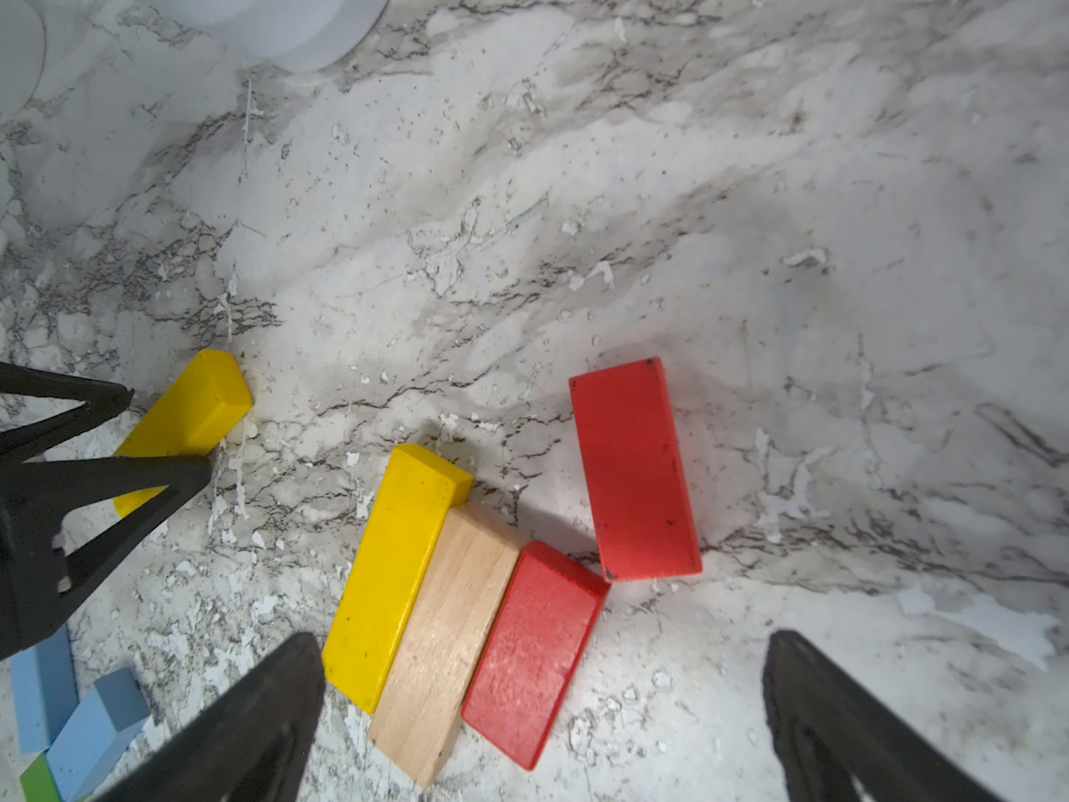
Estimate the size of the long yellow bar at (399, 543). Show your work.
True span ≈ 9.4 cm
Edges: (338, 687), (437, 456)
Span in pixels = √((437 − 338)² + (687 − 456)²) = 251 px
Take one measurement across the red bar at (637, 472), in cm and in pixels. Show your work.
True span ≈ 2.9 cm
Edges: (587, 482), (682, 464)
Span in pixels = √((682 − 587)² + (482 − 464)²) = 97 px
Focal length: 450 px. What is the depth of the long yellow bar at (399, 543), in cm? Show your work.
Depth = focal length × true span ÷ span in pixels = 450 × 9.4 ÷ 251 = 16.9 cm
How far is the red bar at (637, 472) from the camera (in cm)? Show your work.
Depth = focal length × true span ÷ span in pixels = 450 × 2.9 ÷ 97 = 13.5 cm
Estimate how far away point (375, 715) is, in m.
0.171
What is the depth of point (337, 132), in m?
0.203
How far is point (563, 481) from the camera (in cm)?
16.3
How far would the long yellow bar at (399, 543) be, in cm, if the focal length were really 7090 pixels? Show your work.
Depth = focal length × true span ÷ span in pixels = 7090 × 9.4 ÷ 251 = 265.5 cm
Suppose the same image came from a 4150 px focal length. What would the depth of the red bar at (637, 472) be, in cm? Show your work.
Depth = focal length × true span ÷ span in pixels = 4150 × 2.9 ÷ 97 = 124.1 cm
